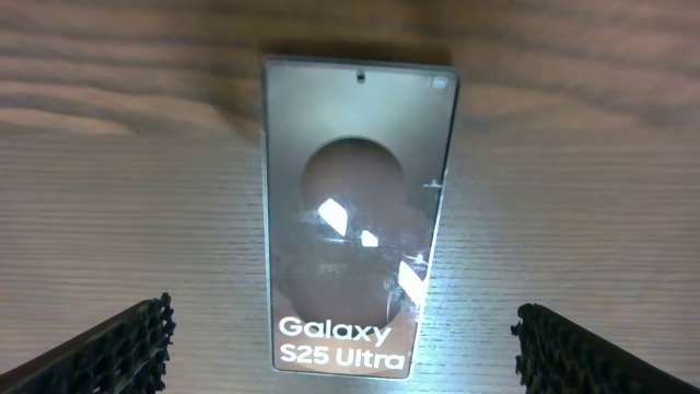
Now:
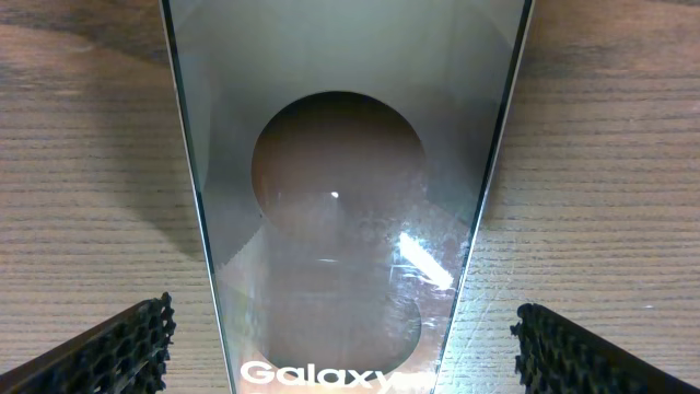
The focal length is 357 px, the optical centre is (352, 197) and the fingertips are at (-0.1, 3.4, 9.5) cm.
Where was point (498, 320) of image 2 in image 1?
[460, 293]
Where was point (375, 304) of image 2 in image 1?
[373, 274]
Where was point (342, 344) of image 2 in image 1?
[350, 305]
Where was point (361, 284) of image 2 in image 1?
[364, 258]
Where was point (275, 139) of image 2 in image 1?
[316, 163]
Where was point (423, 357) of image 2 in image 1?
[406, 316]
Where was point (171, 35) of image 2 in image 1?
[264, 105]
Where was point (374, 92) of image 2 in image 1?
[374, 138]
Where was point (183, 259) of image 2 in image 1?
[248, 241]
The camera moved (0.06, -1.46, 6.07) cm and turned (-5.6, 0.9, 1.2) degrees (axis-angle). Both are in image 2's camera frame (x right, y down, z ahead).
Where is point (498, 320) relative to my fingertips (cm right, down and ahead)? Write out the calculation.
Same point in image 1: (460, 293)
Lens distortion: small
Without the rotation = (460, 293) rotated by (5.6, -0.9, -1.2) degrees = (453, 254)
Disparity in y = 254 - 320 = -66 px
Pixels from centre = 254 - 197 = 57 px
Depth = (focal length * move down - pixels from centre * move ahead) / disparity = (357 * (-1.46) - 57 * 6.07) / (-66) = (-521.22 - 345.99) / (-66) = -867.21 / (-66) = 13.1 cm
Right of the camera = (x - centre x) * depth / focal length = (498 - 352) * 13.1 / 357 = 5.4 cm
Down from the camera = (y - centre y) * depth / focal length = (320 - 197) * 13.1 / 357 = 4.5 cm
Offset = (right, down, depth) - fingertips = (5.4, 4.5, 13.1) - (-0.1, 3.4, 9.5) = (5.5, 1.1, 3.6) cm
Would the fingertips close on that exact spot? no
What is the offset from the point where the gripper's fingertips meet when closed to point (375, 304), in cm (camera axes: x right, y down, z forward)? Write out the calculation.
Same point in image 1: (373, 274)
Lens distortion: small
Without the rotation = (373, 274) rotated by (5.6, -0.9, -1.2) degrees = (368, 238)
Disparity in y = 238 - 304 = -66 px
Pixels from centre = 238 - 197 = 41 px
Depth = (focal length * move down - pixels from centre * move ahead) / disparity = (357 * (-1.46) - 41 * 6.07) / (-66) = (-521.22 - 248.87) / (-66) = -770.09 / (-66) = 11.7 cm
Right of the camera = (x - centre x) * depth / focal length = (375 - 352) * 11.7 / 357 = 0.8 cm
Down from the camera = (y - centre y) * depth / focal length = (304 - 197) * 11.7 / 357 = 3.5 cm
Offset = (right, down, depth) - fingertips = (0.8, 3.5, 11.7) - (-0.1, 3.4, 9.5) = (0.9, 0.1, 2.2) cm
Would the fingertips close on that exact spot? no
